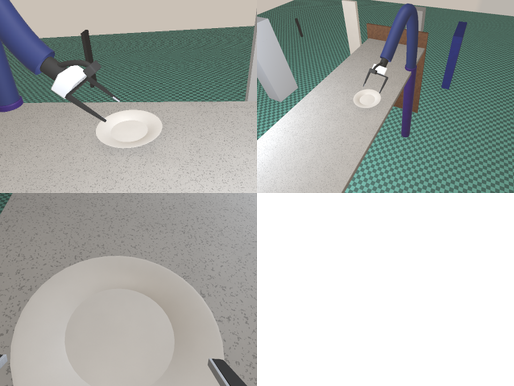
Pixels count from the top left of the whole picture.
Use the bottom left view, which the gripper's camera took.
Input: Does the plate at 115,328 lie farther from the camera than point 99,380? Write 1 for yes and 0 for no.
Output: 1
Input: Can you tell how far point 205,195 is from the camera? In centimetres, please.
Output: 34.9 centimetres
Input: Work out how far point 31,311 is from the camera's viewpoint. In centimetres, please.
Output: 16.0 centimetres
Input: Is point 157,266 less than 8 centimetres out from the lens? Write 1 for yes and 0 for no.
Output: 0
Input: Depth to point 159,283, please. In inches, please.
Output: 7.8 inches
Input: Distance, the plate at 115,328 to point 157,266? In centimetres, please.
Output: 8.4 centimetres
